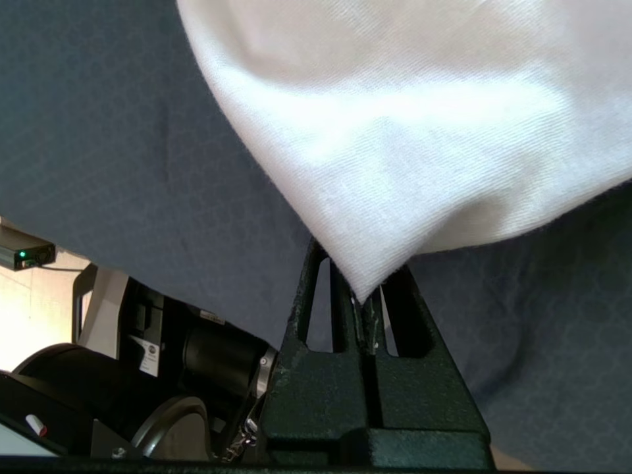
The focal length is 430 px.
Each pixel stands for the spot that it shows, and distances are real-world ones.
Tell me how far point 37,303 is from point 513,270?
1.308m

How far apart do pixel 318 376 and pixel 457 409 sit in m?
0.025

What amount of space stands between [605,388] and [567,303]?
29mm

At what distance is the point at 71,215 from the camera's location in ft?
0.676

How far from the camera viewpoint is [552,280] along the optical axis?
12.1 cm

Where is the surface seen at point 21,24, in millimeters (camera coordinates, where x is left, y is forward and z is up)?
(124, 176, 90)

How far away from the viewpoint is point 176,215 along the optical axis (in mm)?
173

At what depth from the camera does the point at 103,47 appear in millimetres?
161

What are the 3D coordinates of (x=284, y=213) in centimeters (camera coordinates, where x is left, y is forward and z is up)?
(1.1, 15.0, 0.8)

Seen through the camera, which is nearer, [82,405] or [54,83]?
[54,83]

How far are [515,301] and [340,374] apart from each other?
0.074 meters

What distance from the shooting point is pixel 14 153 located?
204 millimetres

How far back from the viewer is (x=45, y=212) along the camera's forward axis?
0.216 metres

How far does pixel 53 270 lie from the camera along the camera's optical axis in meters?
1.076

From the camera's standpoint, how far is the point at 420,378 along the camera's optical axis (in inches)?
3.10

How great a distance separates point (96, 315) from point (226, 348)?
23.5 cm

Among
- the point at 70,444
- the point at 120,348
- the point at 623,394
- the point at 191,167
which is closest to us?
the point at 623,394

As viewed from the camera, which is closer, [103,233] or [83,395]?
[103,233]

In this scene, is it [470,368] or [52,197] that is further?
[52,197]

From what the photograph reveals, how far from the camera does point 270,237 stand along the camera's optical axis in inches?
6.13

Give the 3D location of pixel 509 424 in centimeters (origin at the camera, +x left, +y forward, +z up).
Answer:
(-6.7, 14.7, -6.5)

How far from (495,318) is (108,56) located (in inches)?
6.62

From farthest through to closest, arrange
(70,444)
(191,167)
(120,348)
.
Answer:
(120,348) > (70,444) > (191,167)
